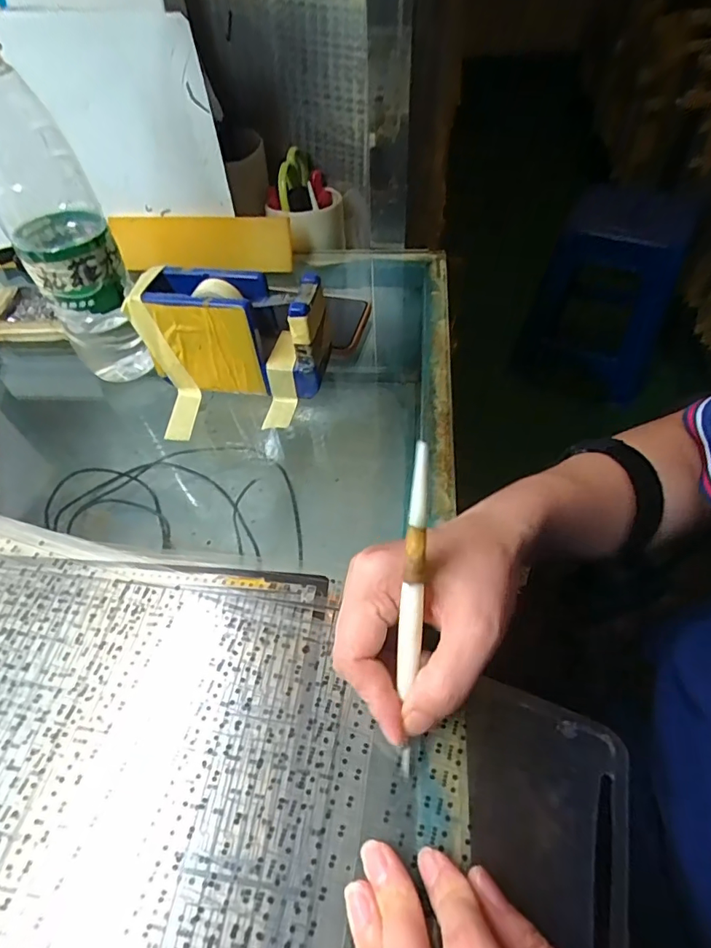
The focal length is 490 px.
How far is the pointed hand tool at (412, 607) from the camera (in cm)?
21.9
